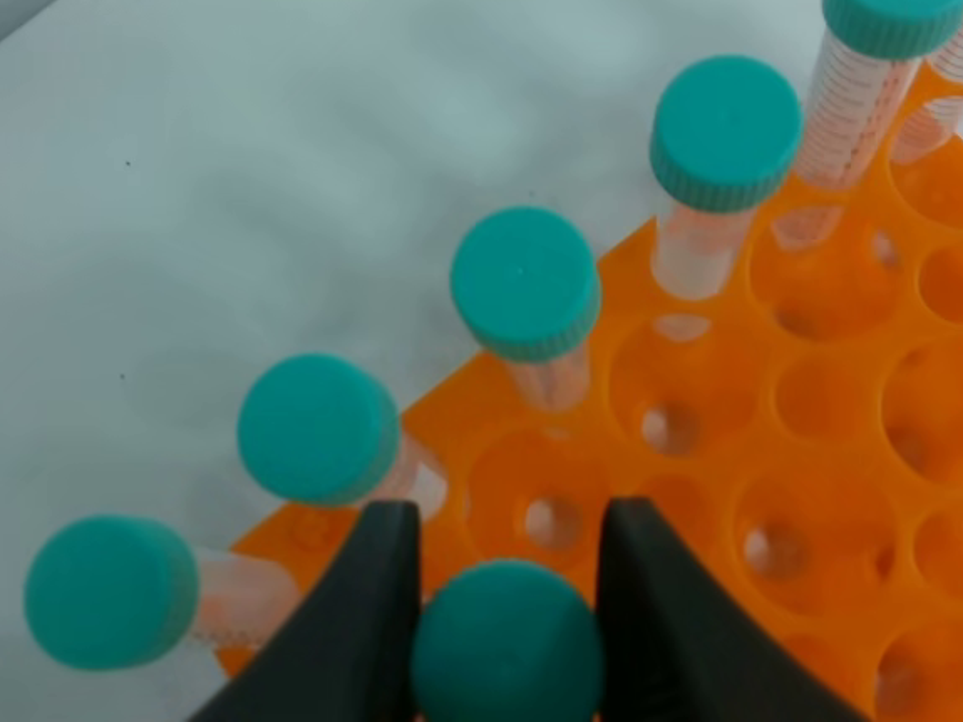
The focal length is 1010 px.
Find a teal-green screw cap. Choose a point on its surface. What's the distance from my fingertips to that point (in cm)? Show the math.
Where the fingertips would meet: at (513, 573), depth ≈ 12.4 cm
Teal-green screw cap: at (506, 647), depth ≈ 9.6 cm
Forward = object depth − fingertip depth = 9.6 − 12.4 = -2.8 cm
Right of the fingertips ≈ -0.1 cm
Down from the fingertips ≈ 0.0 cm
Distance = √(forward² + right² + down²) = √((-2.8)² + (-0.1)² + 0.0²) = 2.8 cm
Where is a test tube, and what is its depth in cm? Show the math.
Location: (119, 588)
Opposite edges: (161, 523), (161, 655)
Size in pixels = 655 − 523 = 132 px
True size ≈ 1.7 cm
Distance from the camera = focal length × true size ÷ size in pixels = 1010 × 1.7 ÷ 132 = 13.0 cm
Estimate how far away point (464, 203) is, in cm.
27.0
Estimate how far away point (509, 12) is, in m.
0.286
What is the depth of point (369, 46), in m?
0.287
